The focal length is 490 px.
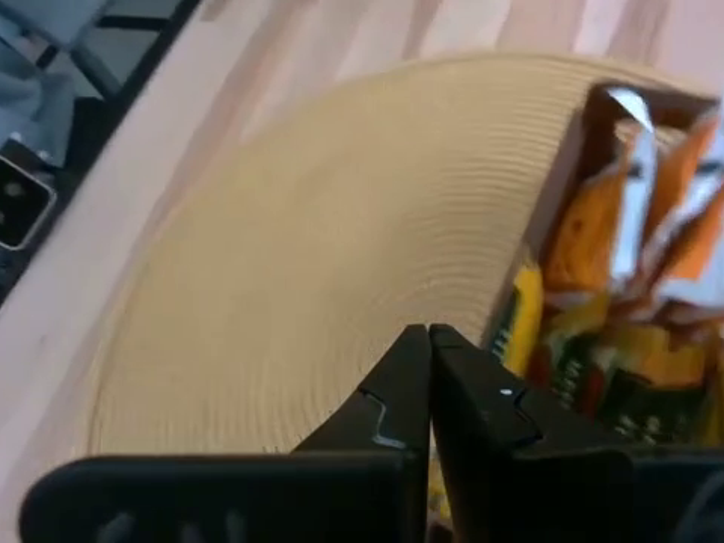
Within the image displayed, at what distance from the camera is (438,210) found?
244 mm

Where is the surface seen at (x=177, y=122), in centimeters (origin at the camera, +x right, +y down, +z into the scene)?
(-12.0, -9.7, 32.5)

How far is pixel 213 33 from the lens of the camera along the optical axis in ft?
1.175

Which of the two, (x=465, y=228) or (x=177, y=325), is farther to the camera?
(x=177, y=325)

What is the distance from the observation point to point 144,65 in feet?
1.193

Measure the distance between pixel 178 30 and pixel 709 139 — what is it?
1.194 feet

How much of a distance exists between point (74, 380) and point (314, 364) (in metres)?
0.131

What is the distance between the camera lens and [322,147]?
282 millimetres

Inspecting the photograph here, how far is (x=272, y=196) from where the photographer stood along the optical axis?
0.276 m

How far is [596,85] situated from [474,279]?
0.309 feet

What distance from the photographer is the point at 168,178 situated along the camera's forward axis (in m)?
0.305

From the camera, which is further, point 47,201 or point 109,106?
point 109,106

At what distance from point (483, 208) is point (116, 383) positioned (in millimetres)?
202

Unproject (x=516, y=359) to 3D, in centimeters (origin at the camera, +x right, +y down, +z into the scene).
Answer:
(3.9, 2.2, 12.0)

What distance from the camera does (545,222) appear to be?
168 mm

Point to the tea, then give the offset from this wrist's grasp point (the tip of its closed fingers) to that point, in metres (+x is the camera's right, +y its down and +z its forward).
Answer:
[694, 196], offset (0.076, -0.039, 0.022)

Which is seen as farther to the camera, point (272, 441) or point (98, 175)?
point (98, 175)

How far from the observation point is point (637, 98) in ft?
0.505
